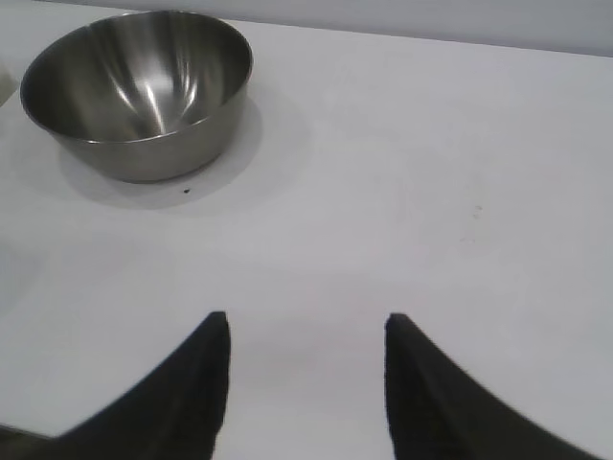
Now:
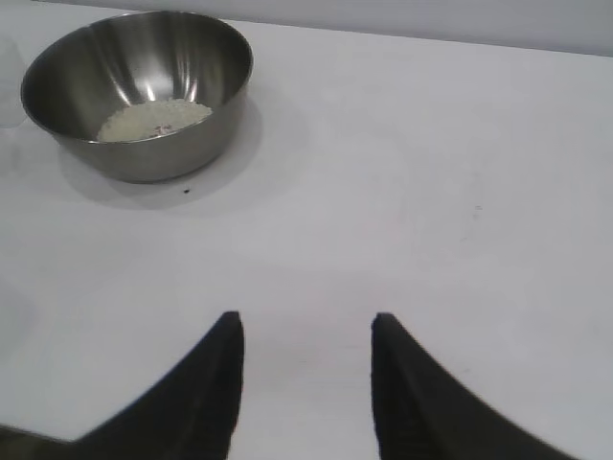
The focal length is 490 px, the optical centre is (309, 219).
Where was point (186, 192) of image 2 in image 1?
[186, 191]
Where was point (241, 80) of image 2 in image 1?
[241, 80]
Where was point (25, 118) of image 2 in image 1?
[24, 117]
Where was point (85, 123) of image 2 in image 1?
[85, 122]
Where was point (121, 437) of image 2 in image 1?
on the gripper
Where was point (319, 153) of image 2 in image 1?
[319, 153]
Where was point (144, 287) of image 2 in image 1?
[143, 287]
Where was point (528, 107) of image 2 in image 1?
[528, 107]
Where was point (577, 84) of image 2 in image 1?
[577, 84]
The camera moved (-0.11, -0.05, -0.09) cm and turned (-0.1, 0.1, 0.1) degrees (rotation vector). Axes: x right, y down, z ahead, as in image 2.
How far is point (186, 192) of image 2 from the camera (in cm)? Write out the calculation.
Match in image 1: (186, 191)
Lens distortion: small
Corrected for the turn = (186, 191) rotated by (0.1, -0.1, -0.1) degrees = (185, 190)
Disparity in y = 190 - 192 = -2 px, too small to triangulate
Estimated depth ≈ 43.9 cm
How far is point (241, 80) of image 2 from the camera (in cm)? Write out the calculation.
Match in image 1: (241, 80)
Lens distortion: small
Corrected for the turn = (241, 80) rotated by (0.1, -0.1, -0.1) degrees = (240, 79)
Disparity in x = 240 - 241 = -1 px, too small to triangulate
Estimated depth ≈ 46.3 cm
